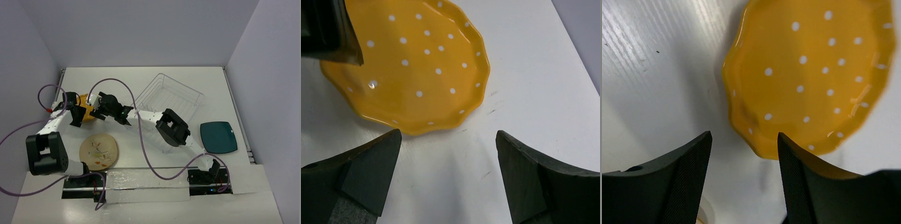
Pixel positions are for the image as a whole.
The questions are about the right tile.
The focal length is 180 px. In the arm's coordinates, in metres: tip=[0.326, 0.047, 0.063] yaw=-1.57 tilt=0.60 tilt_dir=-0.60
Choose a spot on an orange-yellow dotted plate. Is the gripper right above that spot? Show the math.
Orange-yellow dotted plate: at (812, 74)
Where the gripper would land: (731, 118)
Gap right in the image ≈ 0.089 m
Gap up in the image ≈ 0.037 m
Image right, in the arm's axes = (cos(yaw), sin(yaw)) = (cos(-1.57), sin(-1.57)) = (0.001, -1.000)
Image up, in the arm's axes = (-sin(yaw), cos(yaw)) = (1.000, 0.001)
Move = gap right × image right + gap up × image up = 0.089 × (0.001, -1.000) + 0.037 × (1.000, 0.001) = (0.037, -0.089) m
Target = tip + move = (0.326, 0.047) + (0.037, -0.089) = (0.363, -0.042) m
Distance to move = √(0.037² + (-0.089)²) = 0.096 m
Lined up (within 0.02 m)? 0.096 ≥ 0.02, so no
